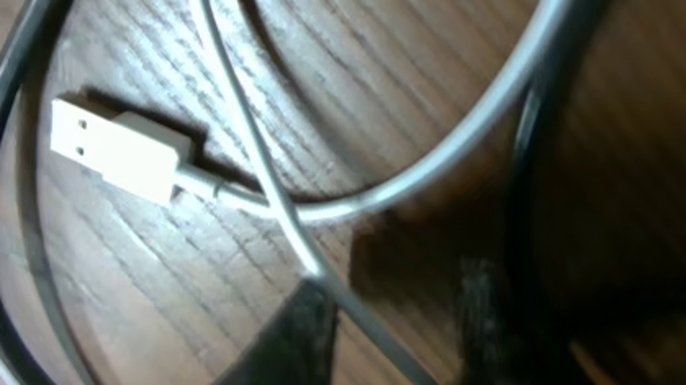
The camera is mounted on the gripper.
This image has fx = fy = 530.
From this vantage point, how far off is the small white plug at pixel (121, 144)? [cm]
10.0cm

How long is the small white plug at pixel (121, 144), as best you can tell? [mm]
35mm

